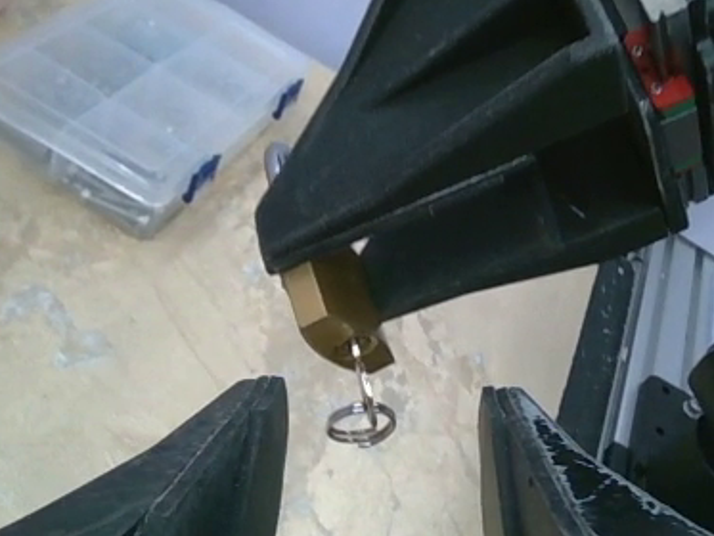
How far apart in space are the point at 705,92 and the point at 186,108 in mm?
403

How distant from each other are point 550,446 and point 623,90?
0.232ft

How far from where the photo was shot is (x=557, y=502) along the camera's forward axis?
87 mm

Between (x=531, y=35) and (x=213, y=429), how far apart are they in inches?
3.79

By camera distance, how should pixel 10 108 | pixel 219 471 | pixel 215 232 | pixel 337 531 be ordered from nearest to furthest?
pixel 219 471 → pixel 337 531 → pixel 10 108 → pixel 215 232

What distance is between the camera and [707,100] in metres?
0.15

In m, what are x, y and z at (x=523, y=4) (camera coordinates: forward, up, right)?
(0.153, 0.050, 0.032)

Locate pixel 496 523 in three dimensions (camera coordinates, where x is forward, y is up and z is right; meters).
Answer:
(0.119, -0.037, 0.021)

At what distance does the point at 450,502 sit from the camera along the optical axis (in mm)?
434

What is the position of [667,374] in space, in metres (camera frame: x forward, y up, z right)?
(0.573, -0.076, 0.223)

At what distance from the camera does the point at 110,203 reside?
1.541 feet

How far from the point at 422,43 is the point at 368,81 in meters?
0.01

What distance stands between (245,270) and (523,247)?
32.1 centimetres

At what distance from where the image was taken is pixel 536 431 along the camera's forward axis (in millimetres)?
111

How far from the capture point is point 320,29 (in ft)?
2.38

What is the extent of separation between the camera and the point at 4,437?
0.37m

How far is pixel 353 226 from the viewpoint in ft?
0.54

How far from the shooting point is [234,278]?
488 millimetres

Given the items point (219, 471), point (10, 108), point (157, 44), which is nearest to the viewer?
point (219, 471)

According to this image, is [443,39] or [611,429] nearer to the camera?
[443,39]

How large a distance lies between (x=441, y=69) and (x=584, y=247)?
0.189ft

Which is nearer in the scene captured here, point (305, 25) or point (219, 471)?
point (219, 471)

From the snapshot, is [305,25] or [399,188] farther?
[305,25]
